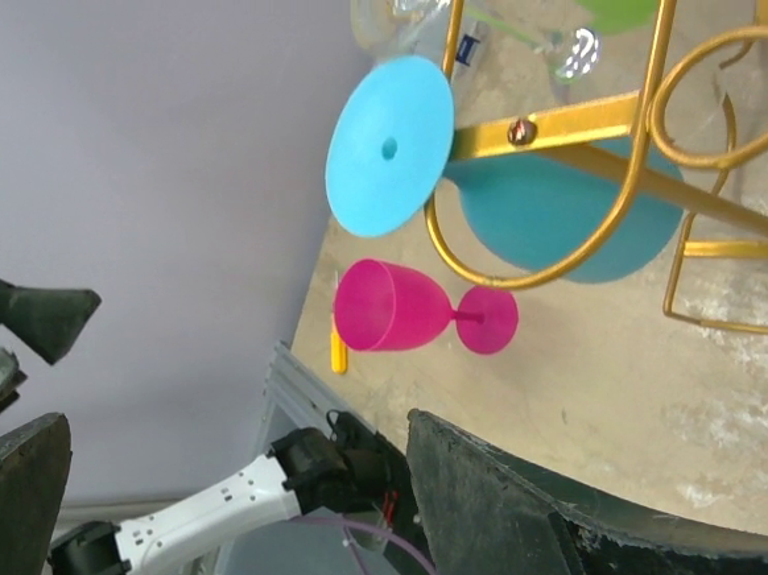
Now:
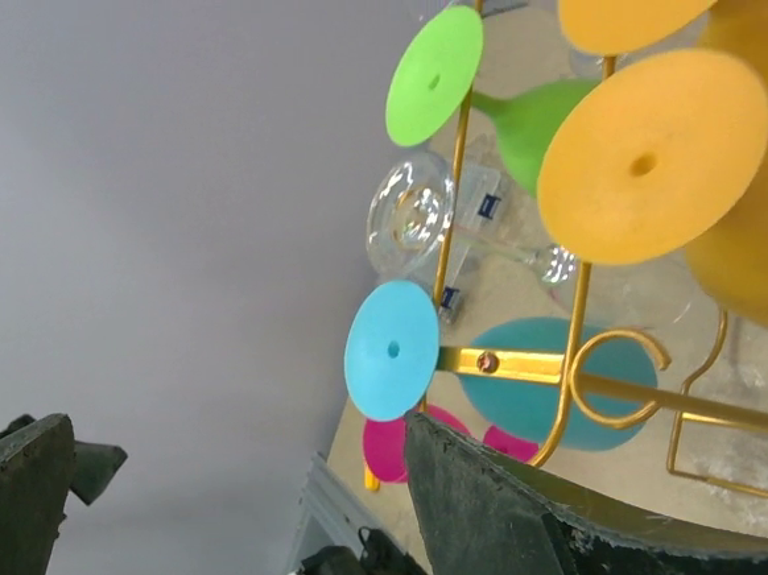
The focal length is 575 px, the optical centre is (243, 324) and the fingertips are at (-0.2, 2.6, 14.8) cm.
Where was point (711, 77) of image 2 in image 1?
out of view
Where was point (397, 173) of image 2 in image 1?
out of view
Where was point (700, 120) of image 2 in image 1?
out of view
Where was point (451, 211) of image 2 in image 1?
out of view
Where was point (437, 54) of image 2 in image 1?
out of view
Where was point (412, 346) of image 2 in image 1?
[414, 139]
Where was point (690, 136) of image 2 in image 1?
out of view
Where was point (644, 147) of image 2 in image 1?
out of view
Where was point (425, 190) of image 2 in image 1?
out of view
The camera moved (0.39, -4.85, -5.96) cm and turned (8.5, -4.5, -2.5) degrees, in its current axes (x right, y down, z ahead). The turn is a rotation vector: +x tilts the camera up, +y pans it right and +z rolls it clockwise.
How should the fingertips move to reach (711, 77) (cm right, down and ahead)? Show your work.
Match in image 1: out of view, so can't triangulate
Estimated depth ≈ 18.2 cm
Right of the camera ≈ 15.1 cm
Down from the camera ≈ -8.0 cm
Offset = (right, down, depth) - fingertips = (15.1, -8.0, 18.2) - (-0.2, 2.6, 14.8) = (15.3, -10.6, 3.4) cm
Between the fingers? no
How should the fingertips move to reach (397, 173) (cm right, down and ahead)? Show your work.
Match in image 1: out of view, so can't triangulate
Estimated depth ≈ 31.5 cm
Right of the camera = (x - centre x) · depth / focal length = (397 - 243) · 31.5 / 575 = 8.4 cm
Down from the camera = (y - centre y) · depth / focal length = (173 - 324) · 31.5 / 575 = -8.3 cm
Offset = (right, down, depth) - fingertips = (8.4, -8.3, 31.5) - (-0.2, 2.6, 14.8) = (8.6, -10.9, 16.7) cm
Between the fingers? no
